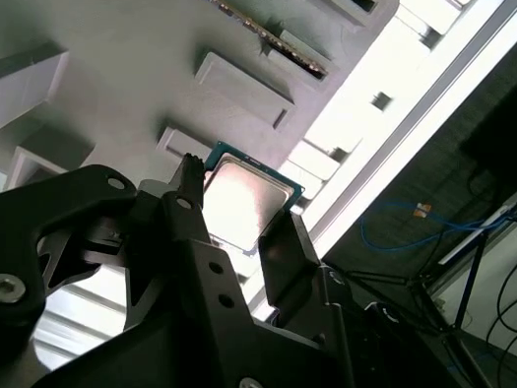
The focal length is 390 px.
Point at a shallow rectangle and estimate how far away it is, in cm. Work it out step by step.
Location: (218, 74)
Edge pixels: (202, 65), (288, 117)
Apparent size = sqrt((288 - 202)^2 + (117 - 65)^2) = 100 px
True size ≈ 5.7 cm
Distance = focal length * true size / apparent size = 390 * 5.7 / 100 = 22.2 cm
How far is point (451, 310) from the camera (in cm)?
125.1
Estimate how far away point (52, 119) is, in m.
0.24
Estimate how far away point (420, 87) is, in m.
0.23
